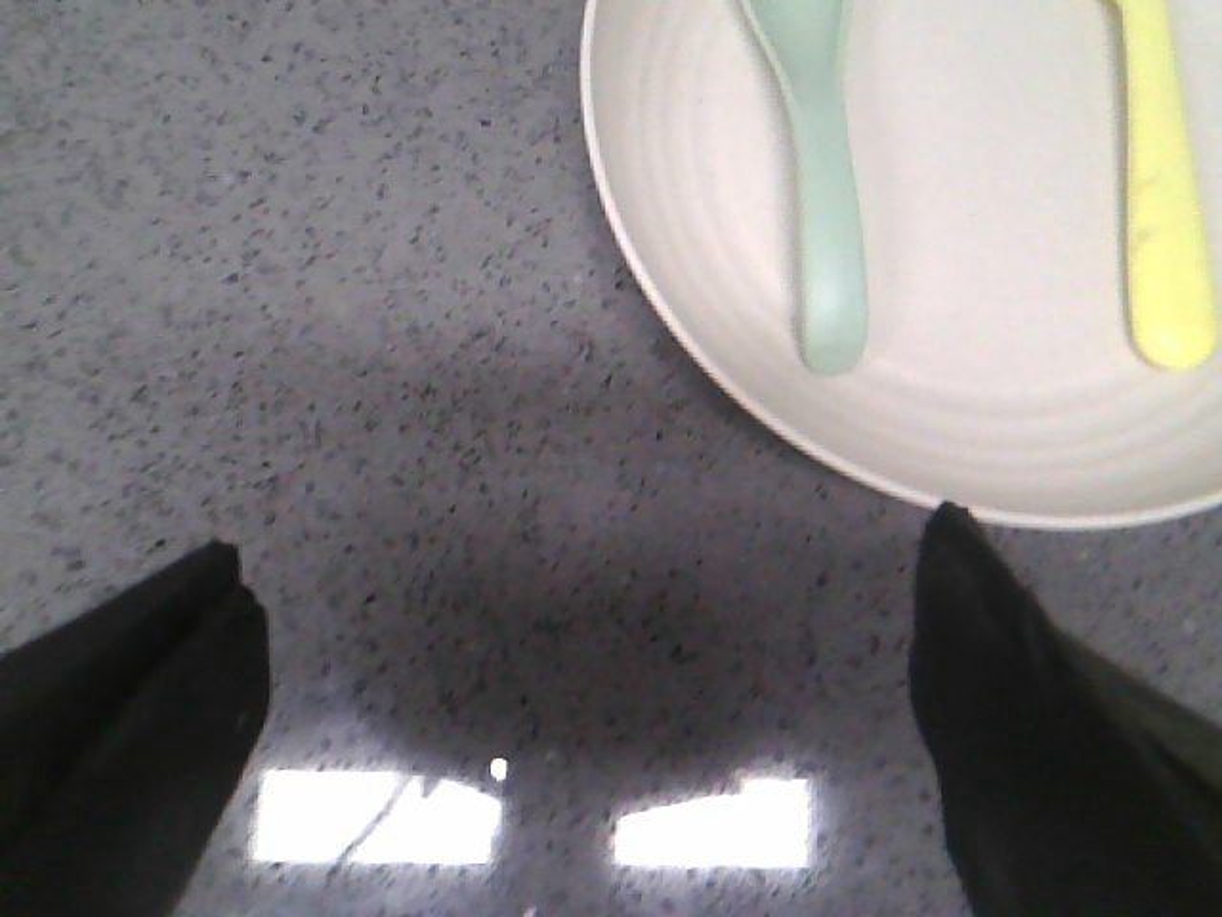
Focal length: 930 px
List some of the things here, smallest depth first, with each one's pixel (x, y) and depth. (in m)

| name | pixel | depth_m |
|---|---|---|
| yellow plastic utensil | [1171, 289] | 0.248 |
| white plate | [1001, 377] | 0.254 |
| green plastic utensil | [802, 41] | 0.257 |

